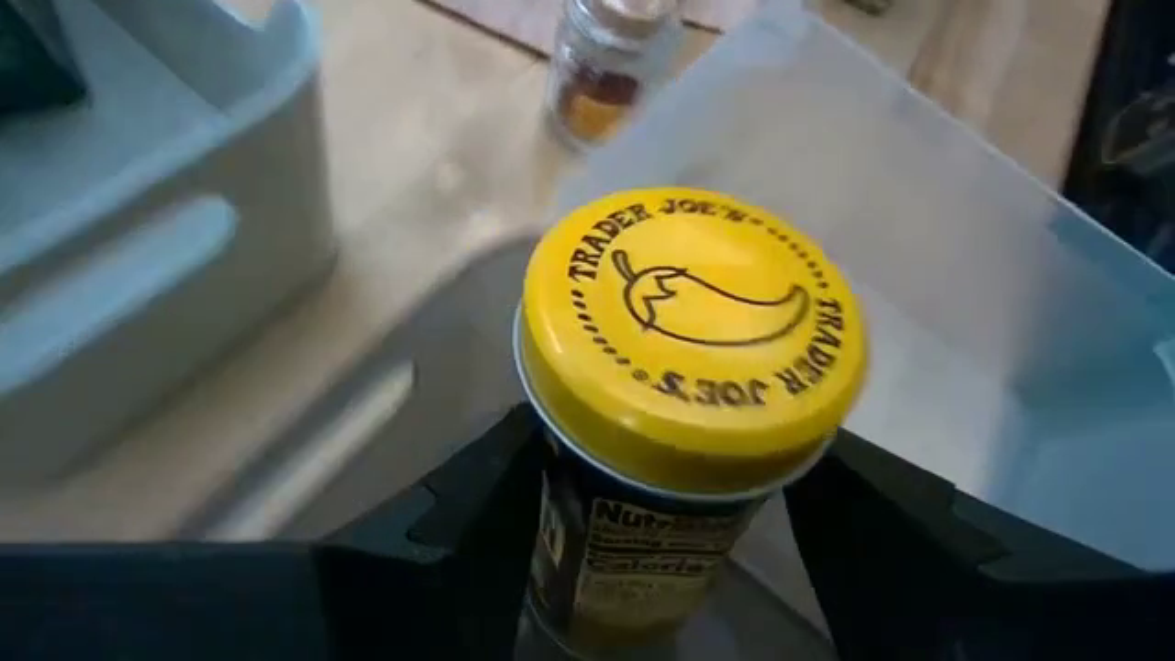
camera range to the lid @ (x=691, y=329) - 7.3 cm
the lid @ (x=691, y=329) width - 4.3 cm
